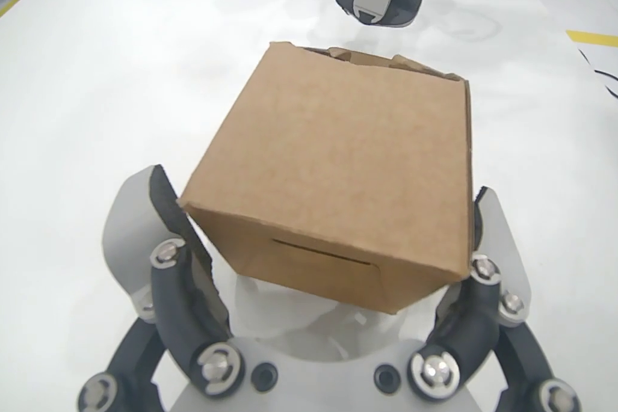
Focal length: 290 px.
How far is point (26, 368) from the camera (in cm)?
11.5
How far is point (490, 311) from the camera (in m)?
0.072
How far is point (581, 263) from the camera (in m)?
0.157
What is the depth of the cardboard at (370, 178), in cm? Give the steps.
Actual span ≈ 8.0 cm
Opposite edges: (215, 137), (472, 206)
Span in pixels = √((472 - 215)² + (206 - 137)²) = 266 px
Depth = focal length · actual span / span in pixels = 290 · 8.0 / 266 = 8.7 cm
